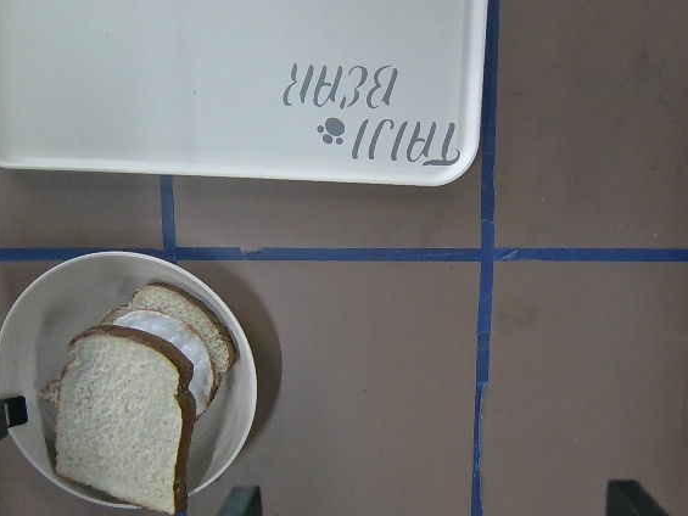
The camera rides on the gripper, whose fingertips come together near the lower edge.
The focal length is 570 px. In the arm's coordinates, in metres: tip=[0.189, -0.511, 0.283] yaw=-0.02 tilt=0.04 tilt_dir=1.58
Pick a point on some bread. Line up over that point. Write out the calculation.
Bread: at (124, 422)
Spot straight below the gripper: (405, 339)
Gap right in the picture ≈ -0.207 m
Gap up in the picture ≈ -0.051 m
Picture right, in the arm's axes = (cos(yaw), sin(yaw)) = (cos(-0.02), sin(-0.02)) = (1.000, -0.020)
Picture up, in the arm's axes = (-sin(yaw), cos(yaw)) = (0.020, 1.000)
Move = gap right × picture right + gap up × picture up = -0.207 × (1.000, -0.020) + (-0.051) × (0.020, 1.000) = (-0.208, -0.047) m
Goal = tip + move = (0.189, -0.511) + (-0.208, -0.047) = (-0.019, -0.558) m
Distance to move = √((-0.208)² + (-0.047)²) = 0.213 m
Lined up already (within 0.02 m)? 0.213 ≥ 0.02, so no
